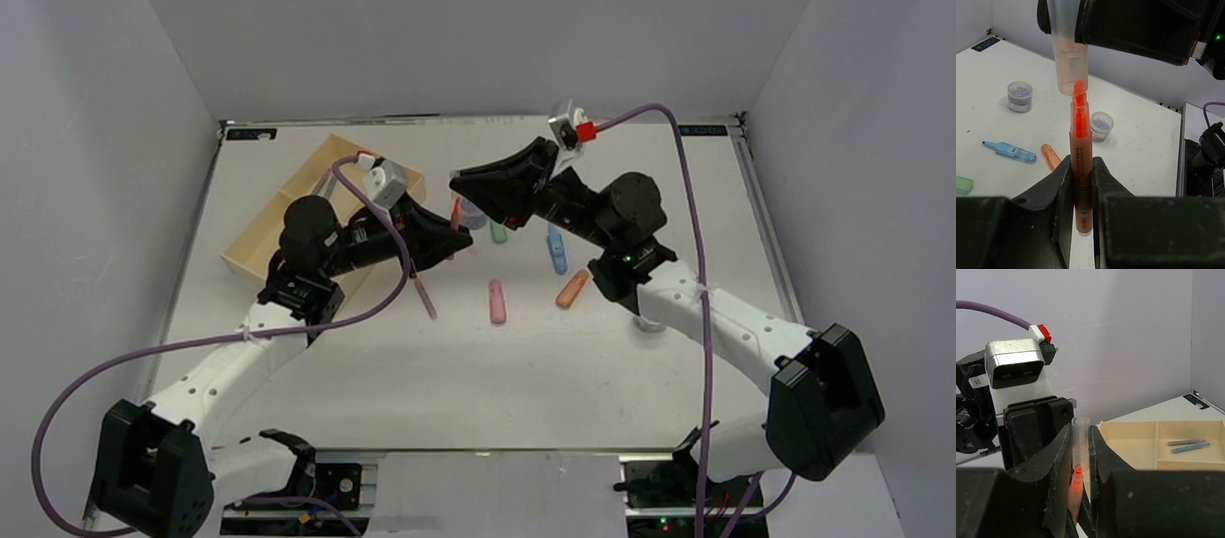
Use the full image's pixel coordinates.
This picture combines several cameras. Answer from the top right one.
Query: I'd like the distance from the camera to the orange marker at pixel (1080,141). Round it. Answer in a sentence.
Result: The estimated depth of the orange marker at pixel (1080,141) from the camera is 4 inches.
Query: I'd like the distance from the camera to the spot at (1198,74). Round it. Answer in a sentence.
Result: The estimated depth of the spot at (1198,74) from the camera is 27 inches.
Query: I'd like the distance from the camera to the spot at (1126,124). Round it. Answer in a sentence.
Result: The estimated depth of the spot at (1126,124) from the camera is 25 inches.
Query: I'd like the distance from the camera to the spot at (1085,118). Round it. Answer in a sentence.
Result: The estimated depth of the spot at (1085,118) from the camera is 4 inches.
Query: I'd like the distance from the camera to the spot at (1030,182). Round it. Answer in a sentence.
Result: The estimated depth of the spot at (1030,182) from the camera is 17 inches.
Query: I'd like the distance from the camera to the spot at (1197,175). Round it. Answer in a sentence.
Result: The estimated depth of the spot at (1197,175) from the camera is 21 inches.
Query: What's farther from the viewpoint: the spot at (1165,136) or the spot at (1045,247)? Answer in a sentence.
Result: In terms of distance to the camera, between the spot at (1165,136) and the spot at (1045,247) the larger belongs to the spot at (1165,136).
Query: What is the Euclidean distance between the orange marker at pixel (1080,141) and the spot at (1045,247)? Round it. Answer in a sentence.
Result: The Euclidean distance from the orange marker at pixel (1080,141) to the spot at (1045,247) measures 2 inches.
